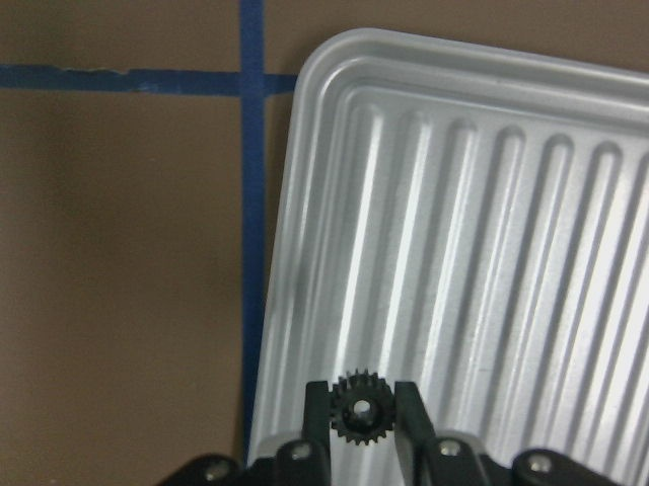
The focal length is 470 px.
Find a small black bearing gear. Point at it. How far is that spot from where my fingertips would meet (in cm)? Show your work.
Where the fingertips would meet: at (361, 413), depth ≈ 16.0 cm
Small black bearing gear: at (361, 395), depth ≈ 15.2 cm
Forward = object depth − fingertip depth = 15.2 − 16.0 = -0.8 cm
Right of the fingertips ≈ -0.1 cm
Down from the fingertips ≈ -0.9 cm
Total distance = √(forward² + right² + down²) = √((-0.8)² + (-0.1)² + (-0.9)²) = 1.2 cm
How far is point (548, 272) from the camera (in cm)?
20.1
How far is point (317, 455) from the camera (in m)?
0.113
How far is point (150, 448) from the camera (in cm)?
22.3
